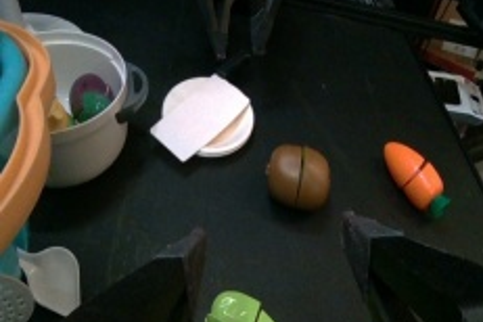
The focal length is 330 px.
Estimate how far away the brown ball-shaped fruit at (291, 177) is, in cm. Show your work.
Real size ≈ 6.4 cm
Opposite edges: (266, 177), (329, 177)
Apparent size = 329 - 266 = 63 px
Distance = focal length * real size / apparent size = 330 * 6.4 / 63 = 33.5 cm
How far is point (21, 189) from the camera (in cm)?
14.1
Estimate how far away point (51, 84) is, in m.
0.192
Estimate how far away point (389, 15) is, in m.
0.629
